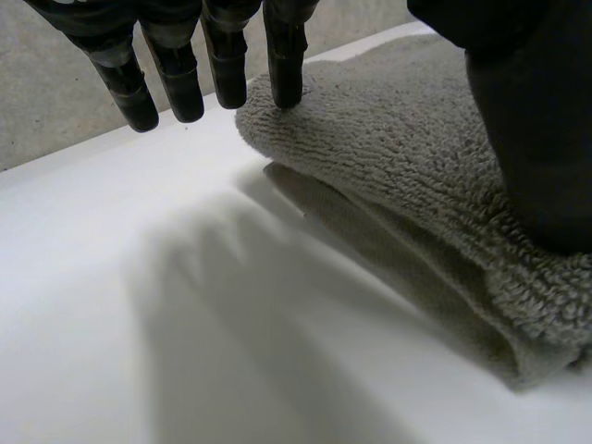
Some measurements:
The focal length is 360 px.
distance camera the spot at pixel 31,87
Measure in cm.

The camera is 53.1 centimeters from the spot at pixel 31,87.

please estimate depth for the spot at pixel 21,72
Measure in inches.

About 20.5 inches.

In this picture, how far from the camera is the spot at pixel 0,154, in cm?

Somewhere near 53.8 centimeters.

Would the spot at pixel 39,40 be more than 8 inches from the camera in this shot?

yep

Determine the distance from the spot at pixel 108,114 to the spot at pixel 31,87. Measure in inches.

roughly 4.1 inches

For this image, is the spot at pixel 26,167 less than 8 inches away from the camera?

nope

